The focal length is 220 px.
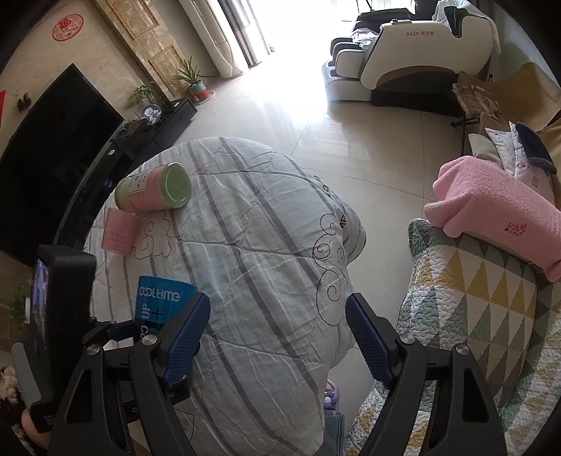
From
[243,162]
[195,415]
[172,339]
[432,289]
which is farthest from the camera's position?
[432,289]

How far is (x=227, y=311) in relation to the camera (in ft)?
0.73

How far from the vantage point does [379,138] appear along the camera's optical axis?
1.11 m

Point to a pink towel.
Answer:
(491,210)

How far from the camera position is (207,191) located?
0.970ft

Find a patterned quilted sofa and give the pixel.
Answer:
[473,316]

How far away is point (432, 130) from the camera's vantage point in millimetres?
1032

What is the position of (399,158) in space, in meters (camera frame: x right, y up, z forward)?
(0.697, 0.464, 1.026)

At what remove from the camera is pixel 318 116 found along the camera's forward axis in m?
1.31

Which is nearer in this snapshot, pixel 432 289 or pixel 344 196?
pixel 432 289

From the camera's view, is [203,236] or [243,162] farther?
[243,162]

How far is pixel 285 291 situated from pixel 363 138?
1.26m

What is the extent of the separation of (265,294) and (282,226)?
77 mm

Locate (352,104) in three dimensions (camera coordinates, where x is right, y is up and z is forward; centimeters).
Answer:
(55.8, 99.7, 128.4)

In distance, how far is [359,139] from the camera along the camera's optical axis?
3.763 ft

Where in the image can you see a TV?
[45, 158]

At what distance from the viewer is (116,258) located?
31.3 cm

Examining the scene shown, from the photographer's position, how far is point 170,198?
0.884 ft

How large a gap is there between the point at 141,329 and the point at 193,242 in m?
0.14

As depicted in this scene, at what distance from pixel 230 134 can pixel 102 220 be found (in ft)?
4.34
